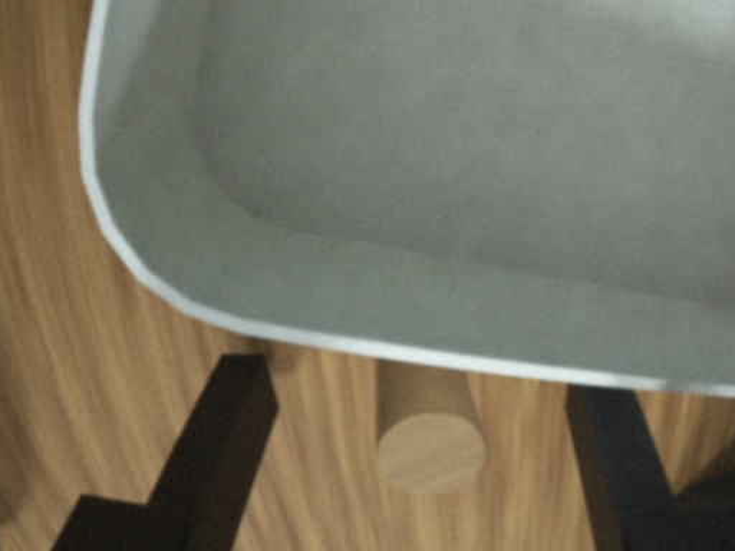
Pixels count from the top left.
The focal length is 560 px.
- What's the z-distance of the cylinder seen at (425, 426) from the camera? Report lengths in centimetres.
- 10.7 centimeters.
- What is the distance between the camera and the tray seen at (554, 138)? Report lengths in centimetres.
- 11.6 centimeters.
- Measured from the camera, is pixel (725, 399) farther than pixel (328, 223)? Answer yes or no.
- Yes.
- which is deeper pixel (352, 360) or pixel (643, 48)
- Pixel (352, 360).
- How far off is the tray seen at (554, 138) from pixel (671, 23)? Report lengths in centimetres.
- 4.0 centimeters.
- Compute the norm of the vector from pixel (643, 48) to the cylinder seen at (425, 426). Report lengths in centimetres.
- 9.6 centimeters.
